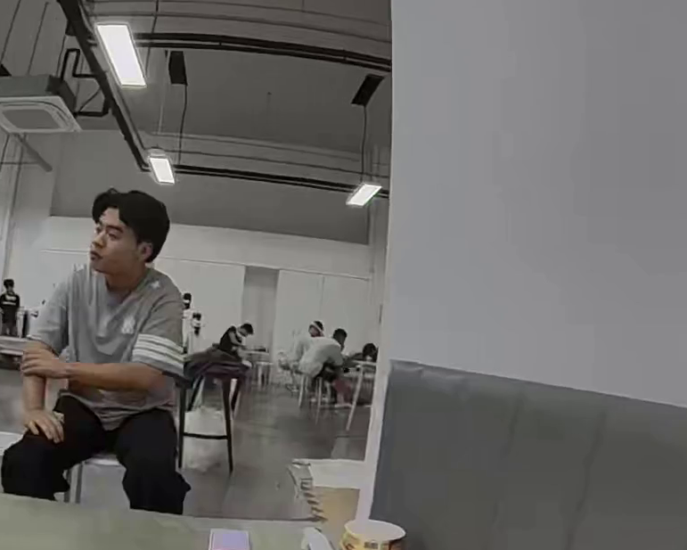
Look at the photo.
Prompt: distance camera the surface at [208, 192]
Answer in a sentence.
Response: The camera sees the surface at [208, 192] at a depth of 802.5 cm.

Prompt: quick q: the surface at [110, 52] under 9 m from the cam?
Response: Yes.

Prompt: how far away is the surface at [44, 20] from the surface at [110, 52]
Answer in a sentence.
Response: The distance separating the surface at [110, 52] and the surface at [44, 20] is roughly 277.0 cm.

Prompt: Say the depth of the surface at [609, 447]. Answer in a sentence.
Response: The surface at [609, 447] sits 46.4 cm from the camera.

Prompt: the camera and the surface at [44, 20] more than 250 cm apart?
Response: Yes.

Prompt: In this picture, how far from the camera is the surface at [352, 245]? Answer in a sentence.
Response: The camera sees the surface at [352, 245] at a depth of 843.9 cm.

